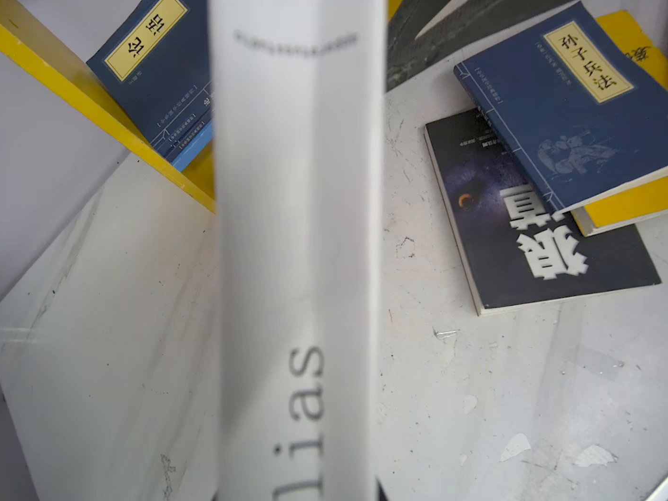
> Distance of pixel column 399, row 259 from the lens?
14.5 inches
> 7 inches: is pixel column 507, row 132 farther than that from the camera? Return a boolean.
true
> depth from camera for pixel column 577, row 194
11.8 inches
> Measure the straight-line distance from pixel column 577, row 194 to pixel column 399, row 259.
6.4 inches
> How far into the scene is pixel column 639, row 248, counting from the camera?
12.3 inches
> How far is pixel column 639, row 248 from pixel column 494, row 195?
4.8 inches
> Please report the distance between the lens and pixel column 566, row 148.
12.5 inches
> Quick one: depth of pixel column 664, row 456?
11.1 inches
